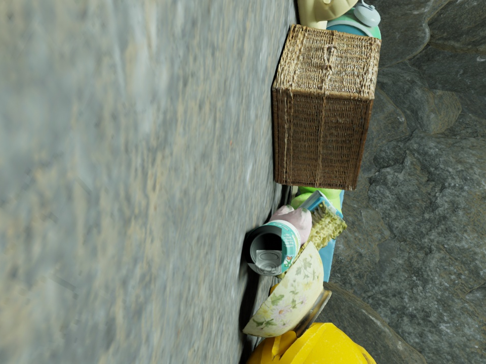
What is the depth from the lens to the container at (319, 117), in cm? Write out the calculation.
Edge pixels: (333, 30), (307, 186)
Actual size parallel to the image plane ≈ 20.3 cm
Apparent size = √((333 − 307)² + (186 − 30)²) = 158 px
Focal length ≈ 460 px
Depth = focal length × actual size ÷ apparent size = 460 × 20.3 ÷ 158 = 59.1 cm
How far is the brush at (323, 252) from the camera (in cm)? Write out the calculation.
Edge pixels: (333, 189), (325, 282)
Actual size parallel to the image plane ≈ 13.9 cm
Apparent size = √((333 − 325)² + (282 − 189)²) = 93 px
Depth = focal length × actual size ÷ apparent size = 460 × 13.9 ÷ 93 = 68.8 cm
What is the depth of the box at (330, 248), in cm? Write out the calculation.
Edge pixels: (340, 190), (325, 281)
Actual size parallel to the image plane ≈ 22.4 cm
Apparent size = √((340 − 325)² + (281 − 190)²) = 92 px
Depth = focal length × actual size ÷ apparent size = 460 × 22.4 ÷ 92 = 112.0 cm
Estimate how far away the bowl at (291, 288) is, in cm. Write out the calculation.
Edge pixels: (314, 246), (247, 334)
Actual size parallel to the image plane ≈ 14.2 cm
Apparent size = √((314 − 247)² + (334 − 246)²) = 111 px
Depth = focal length × actual size ÷ apparent size = 460 × 14.2 ÷ 111 = 58.8 cm
